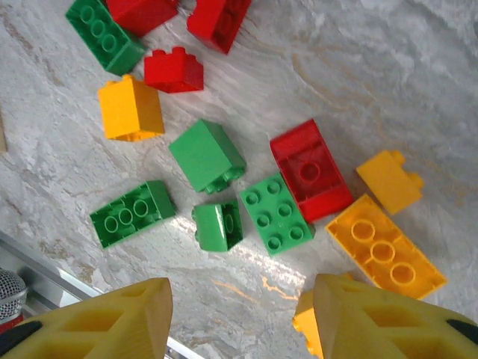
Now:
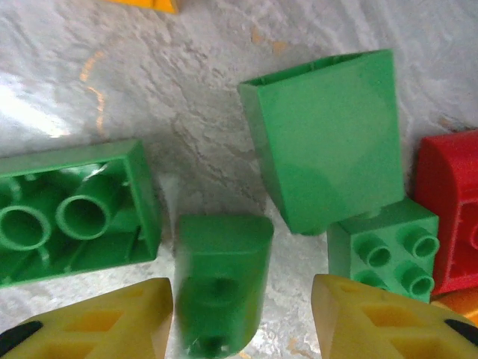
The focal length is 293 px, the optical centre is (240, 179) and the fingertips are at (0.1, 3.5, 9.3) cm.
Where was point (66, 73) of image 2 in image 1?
[138, 166]
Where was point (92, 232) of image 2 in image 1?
[143, 213]
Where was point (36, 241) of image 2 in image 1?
[129, 220]
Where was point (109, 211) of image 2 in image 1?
[147, 204]
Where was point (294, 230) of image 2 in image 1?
[197, 190]
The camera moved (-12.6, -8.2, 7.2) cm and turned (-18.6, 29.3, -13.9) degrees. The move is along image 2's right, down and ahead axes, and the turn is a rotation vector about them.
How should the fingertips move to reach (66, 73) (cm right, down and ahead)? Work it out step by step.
In image 1: (138, 166)
Lens distortion: small
Without the rotation = (138, 166) rotated by (18.6, -29.3, 13.9) degrees = (-92, -31)
Shift in x = -92 - 66 = -158 px
Pixels from centre = -92 - 240 = -332 px
Depth = (focal length * move right - pixels from centre * move ahead) / shift = (293 * (-12.6) - (-332) * 7.2) / (-158) = (-3691.8 - (-2390.4)) / (-158) = -1301.4 / (-158) = 8.2 cm
Right of the camera = (x - centre x) * depth / focal length = (66 - 240) * 8.2 / 293 = -4.9 cm
Down from the camera = (y - centre y) * depth / focal length = (73 - 179) * 8.2 / 293 = -3.0 cm
Offset = (right, down, depth) - fingertips = (-4.9, -3.0, 8.2) - (0.1, 3.5, 9.3) = (-5.0, -6.5, -1.1) cm
Between the fingers? no
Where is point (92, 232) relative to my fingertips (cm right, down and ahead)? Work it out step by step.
In image 1: (143, 213)
Lens distortion: small
Without the rotation = (143, 213) rotated by (18.6, -29.3, 13.9) degrees = (-84, 48)
Shift in y = 48 - 232 = -184 px
Pixels from centre = 48 - 179 = -131 px
Depth = (focal length * move down - pixels from centre * move ahead) / shift = (293 * (-8.2) - (-131) * 7.2) / (-184) = (-2402.6 - (-943.2)) / (-184) = -1459.4 / (-184) = 7.9 cm
Right of the camera = (x - centre x) * depth / focal length = (92 - 240) * 7.9 / 293 = -4.0 cm
Down from the camera = (y - centre y) * depth / focal length = (232 - 179) * 7.9 / 293 = 1.4 cm
Offset = (right, down, depth) - fingertips = (-4.0, 1.4, 7.9) - (0.1, 3.5, 9.3) = (-4.1, -2.1, -1.4) cm
Between the fingers? no
